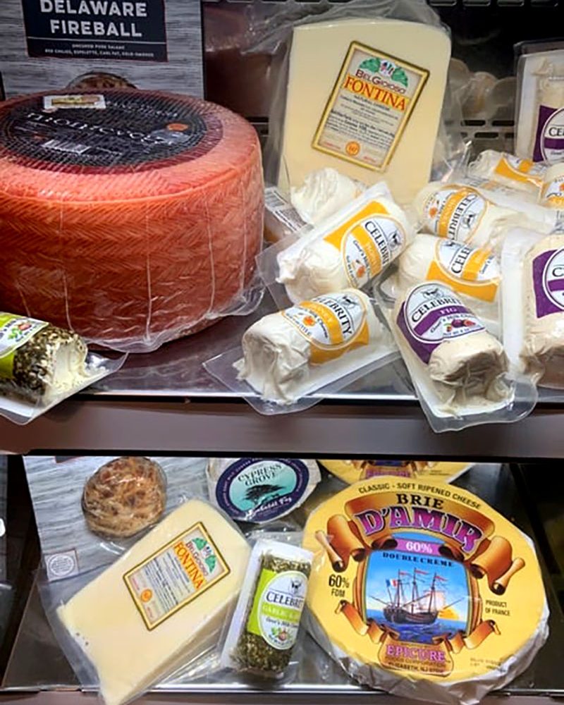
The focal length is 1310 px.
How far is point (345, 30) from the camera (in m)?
1.181
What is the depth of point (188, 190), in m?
0.993
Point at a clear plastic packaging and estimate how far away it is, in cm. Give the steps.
Pixel: (305, 352)
Edge pixels: (223, 383), (384, 324)
Apparent span = √((384 - 223)² + (383 - 324)²) = 171 px
Real span ≈ 13.4 cm
Depth = focal length · real span / apparent span = 1310 · 13.4 / 171 = 102.7 cm
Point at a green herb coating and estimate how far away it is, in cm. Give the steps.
Pixel: (255, 644)
Edge pixels: (255, 672), (282, 559)
Apparent span = √((282 - 255)² + (672 - 559)²) = 116 px
Real span ≈ 10.5 cm
Depth = focal length · real span / apparent span = 1310 · 10.5 / 116 = 118.6 cm
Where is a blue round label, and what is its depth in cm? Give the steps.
Pixel: (261, 488)
Edge pixels: (216, 498), (309, 478)
Apparent span = √((309 - 216)² + (498 - 478)²) = 95 px
Real span ≈ 9.6 cm
Depth = focal length · real span / apparent span = 1310 · 9.6 / 95 = 132.4 cm
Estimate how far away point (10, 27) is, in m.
1.197
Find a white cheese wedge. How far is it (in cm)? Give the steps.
Pixel: (365, 101)
Edge pixels: (287, 189), (410, 22)
Apparent span = √((410 - 287)² + (189 - 22)²) = 207 px
Real span ≈ 18.9 cm
Depth = focal length · real span / apparent span = 1310 · 18.9 / 207 = 119.6 cm
